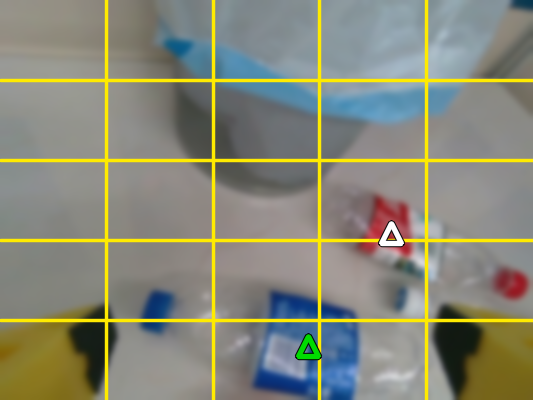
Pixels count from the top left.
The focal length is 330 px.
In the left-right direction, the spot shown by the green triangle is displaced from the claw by 3.0 cm to the right.
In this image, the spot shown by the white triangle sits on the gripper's right.
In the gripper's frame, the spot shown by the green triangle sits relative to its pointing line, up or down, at 14.3 cm down.
